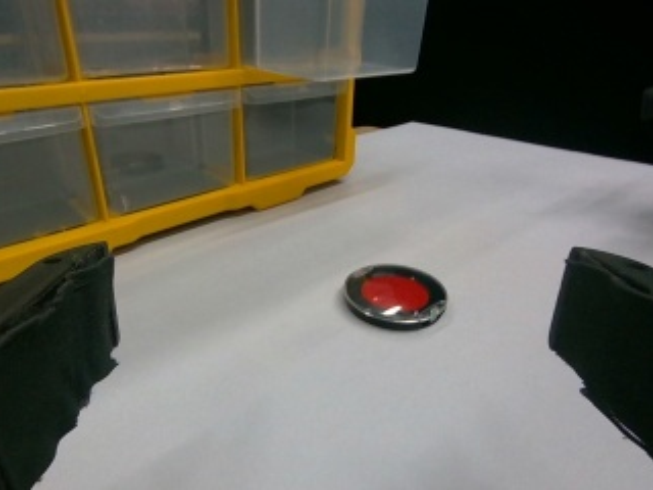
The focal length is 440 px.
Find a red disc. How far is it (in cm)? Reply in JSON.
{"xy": [388, 290], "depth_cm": 27.1}
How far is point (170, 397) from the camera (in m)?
0.206
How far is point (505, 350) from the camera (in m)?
0.237
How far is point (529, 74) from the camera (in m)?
0.787
